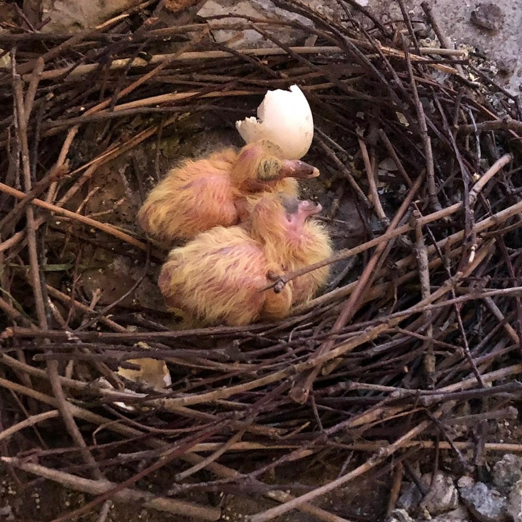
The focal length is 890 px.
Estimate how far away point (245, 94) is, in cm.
38.8
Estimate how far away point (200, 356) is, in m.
0.309
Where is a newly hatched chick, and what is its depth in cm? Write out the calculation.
Pixel: (217, 190)
Edges: (139, 221), (307, 163)
Span in the image = sqrt((307 - 139)^2 + (221 - 163)^2) = 178 px
Real span: about 6.9 cm
Depth = focal length * real span / span in the image = 890 * 6.9 / 178 = 34.5 cm
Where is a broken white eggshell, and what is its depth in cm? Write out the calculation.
Pixel: (281, 122)
Edges: (236, 121), (313, 124)
Span in the image = sqrt((313 - 236)^2 + (124 - 121)^2) = 77 px
Real span: about 3.0 cm
Depth = focal length * real span / span in the image = 890 * 3.0 / 77 = 34.7 cm
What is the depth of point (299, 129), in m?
0.351
